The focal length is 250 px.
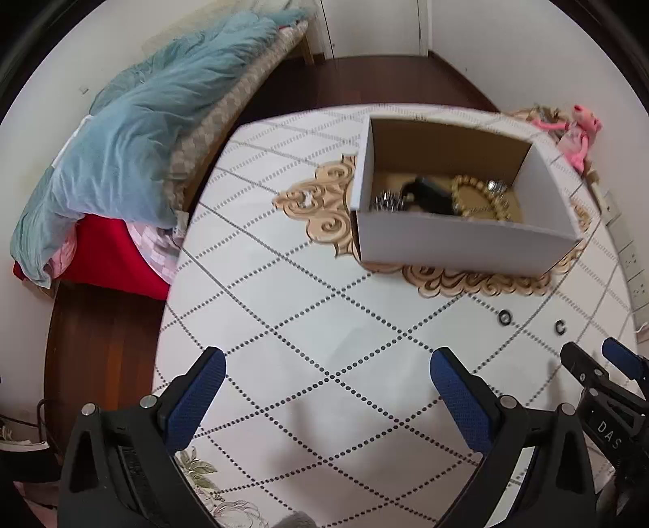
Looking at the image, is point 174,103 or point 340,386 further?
point 174,103

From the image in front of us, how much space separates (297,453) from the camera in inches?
5.99

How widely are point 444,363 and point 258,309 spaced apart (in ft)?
0.520

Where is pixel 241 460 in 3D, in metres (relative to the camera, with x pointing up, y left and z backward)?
(-0.150, 0.069, -0.153)

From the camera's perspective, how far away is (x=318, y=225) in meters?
0.234

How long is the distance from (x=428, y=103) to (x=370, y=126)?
1299 mm

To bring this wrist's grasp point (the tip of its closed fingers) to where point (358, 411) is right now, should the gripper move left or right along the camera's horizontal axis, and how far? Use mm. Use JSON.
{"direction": "right", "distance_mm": 24}

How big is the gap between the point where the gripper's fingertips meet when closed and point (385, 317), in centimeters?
7.3

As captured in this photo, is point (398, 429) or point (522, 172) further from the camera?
point (522, 172)

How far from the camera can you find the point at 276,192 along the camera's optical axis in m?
0.264

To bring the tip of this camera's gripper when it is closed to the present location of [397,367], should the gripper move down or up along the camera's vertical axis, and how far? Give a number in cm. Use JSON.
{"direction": "down", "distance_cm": 3.2}

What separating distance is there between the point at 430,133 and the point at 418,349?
19.2cm

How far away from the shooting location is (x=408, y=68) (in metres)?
1.318

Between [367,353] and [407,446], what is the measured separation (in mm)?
79

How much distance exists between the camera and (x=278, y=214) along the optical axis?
0.817 feet

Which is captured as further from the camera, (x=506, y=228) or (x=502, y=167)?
(x=502, y=167)

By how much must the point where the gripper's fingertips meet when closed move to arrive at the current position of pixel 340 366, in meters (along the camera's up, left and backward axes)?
(-0.033, -0.011, -0.046)

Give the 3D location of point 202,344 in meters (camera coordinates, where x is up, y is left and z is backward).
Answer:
(-0.063, 0.114, -0.202)

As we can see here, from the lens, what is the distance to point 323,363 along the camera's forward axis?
18.0cm

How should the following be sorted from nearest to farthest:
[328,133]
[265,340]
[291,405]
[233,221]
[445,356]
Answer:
1. [445,356]
2. [291,405]
3. [265,340]
4. [233,221]
5. [328,133]

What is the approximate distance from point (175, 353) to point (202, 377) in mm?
160

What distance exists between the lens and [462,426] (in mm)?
70

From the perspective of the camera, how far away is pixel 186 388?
7.2 centimetres

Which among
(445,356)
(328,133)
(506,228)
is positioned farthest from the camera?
(328,133)

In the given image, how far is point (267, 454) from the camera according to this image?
154mm

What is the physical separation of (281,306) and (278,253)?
53 millimetres

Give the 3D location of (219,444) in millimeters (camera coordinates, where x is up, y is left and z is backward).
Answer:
(-142, 90, -160)
